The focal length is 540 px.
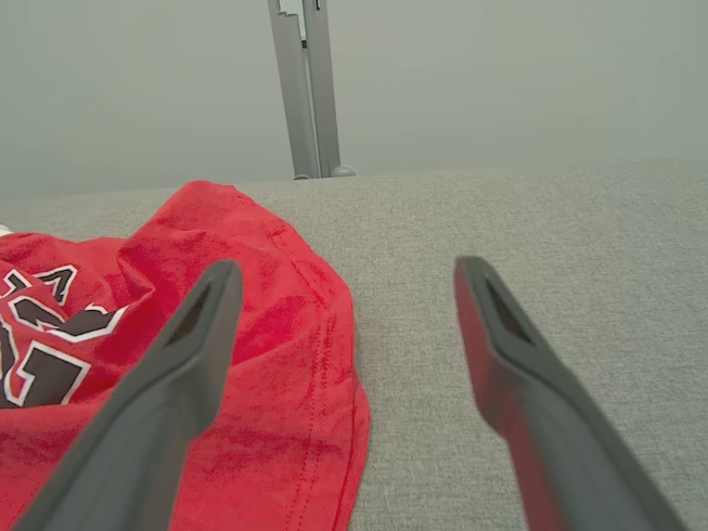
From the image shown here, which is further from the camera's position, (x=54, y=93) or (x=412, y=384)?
(x=54, y=93)

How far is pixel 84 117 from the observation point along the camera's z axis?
752 mm

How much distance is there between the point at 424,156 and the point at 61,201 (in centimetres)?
50.0

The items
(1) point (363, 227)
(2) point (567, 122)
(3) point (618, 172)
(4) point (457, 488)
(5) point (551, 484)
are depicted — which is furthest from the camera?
(2) point (567, 122)

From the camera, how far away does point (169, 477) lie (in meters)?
0.073

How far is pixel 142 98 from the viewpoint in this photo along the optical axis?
2.415 feet

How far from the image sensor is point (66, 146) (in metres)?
0.777

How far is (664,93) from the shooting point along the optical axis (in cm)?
73.2

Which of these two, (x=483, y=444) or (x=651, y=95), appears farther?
(x=651, y=95)

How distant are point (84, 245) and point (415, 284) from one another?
0.210 m

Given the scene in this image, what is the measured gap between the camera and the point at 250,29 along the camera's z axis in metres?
0.688

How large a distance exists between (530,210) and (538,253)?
2.42 inches

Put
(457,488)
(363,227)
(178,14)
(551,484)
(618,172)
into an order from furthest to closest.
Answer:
(178,14), (618,172), (363,227), (457,488), (551,484)

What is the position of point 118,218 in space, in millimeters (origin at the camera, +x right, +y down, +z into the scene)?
(-196, -39, 435)

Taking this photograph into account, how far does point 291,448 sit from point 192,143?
645 mm

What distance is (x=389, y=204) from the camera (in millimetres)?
420

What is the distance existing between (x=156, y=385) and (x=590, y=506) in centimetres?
5.9

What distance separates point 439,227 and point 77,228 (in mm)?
287

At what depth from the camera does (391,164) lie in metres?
0.801

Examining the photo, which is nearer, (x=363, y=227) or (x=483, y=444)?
(x=483, y=444)

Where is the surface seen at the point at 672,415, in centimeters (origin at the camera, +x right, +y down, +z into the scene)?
(13.7, 6.4, 23.8)

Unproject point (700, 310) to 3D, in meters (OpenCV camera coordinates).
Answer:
(0.184, 0.024, 0.292)

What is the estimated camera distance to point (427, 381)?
0.259m
